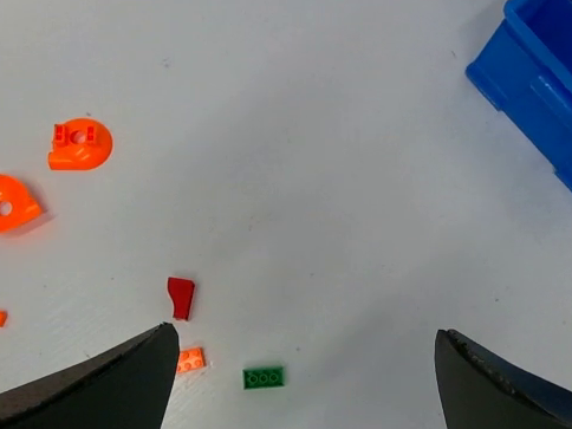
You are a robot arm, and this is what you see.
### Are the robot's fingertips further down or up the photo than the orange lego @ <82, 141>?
The robot's fingertips are further down in the photo.

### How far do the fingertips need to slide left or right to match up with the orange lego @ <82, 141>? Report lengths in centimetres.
Approximately 20.0 cm left.

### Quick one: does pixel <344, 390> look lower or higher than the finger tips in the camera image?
In the camera image, pixel <344, 390> appears lower than the finger tips.

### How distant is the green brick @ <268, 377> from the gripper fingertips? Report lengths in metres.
About 0.228 m from the green brick @ <268, 377>.

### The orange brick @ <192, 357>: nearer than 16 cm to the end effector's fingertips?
No.

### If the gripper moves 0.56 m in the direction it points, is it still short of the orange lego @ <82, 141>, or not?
No.

